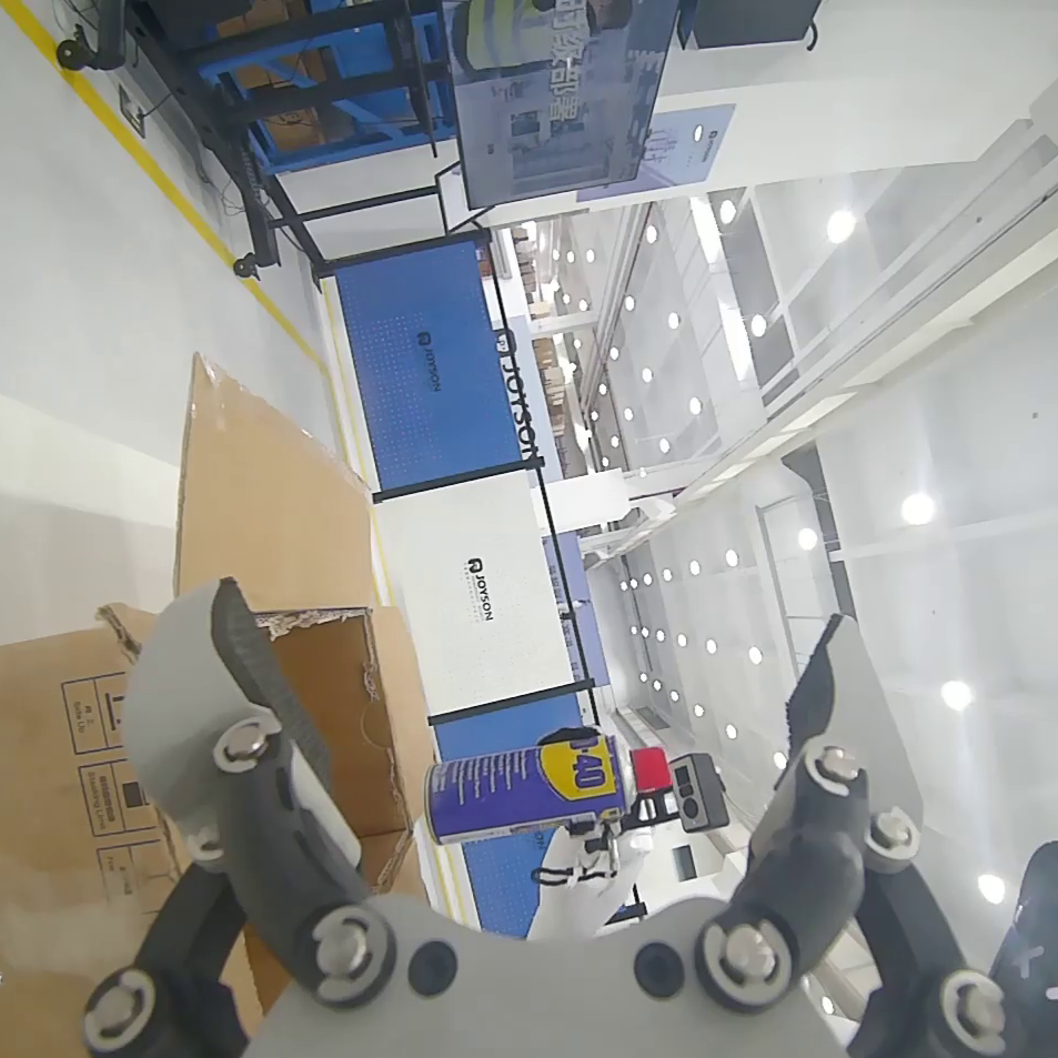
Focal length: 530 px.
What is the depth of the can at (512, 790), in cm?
42.4
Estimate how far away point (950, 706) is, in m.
4.48
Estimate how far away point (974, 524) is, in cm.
416.6
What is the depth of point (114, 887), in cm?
23.0
